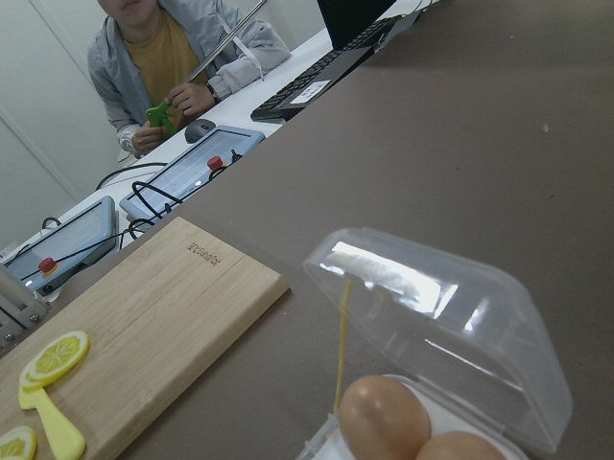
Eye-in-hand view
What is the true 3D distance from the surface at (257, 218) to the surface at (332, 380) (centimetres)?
25.4
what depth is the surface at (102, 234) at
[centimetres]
89.0
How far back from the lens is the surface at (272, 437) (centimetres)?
28.9
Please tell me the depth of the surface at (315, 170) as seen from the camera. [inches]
21.3
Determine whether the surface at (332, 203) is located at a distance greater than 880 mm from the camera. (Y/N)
N
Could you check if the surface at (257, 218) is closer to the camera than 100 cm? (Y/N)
Y
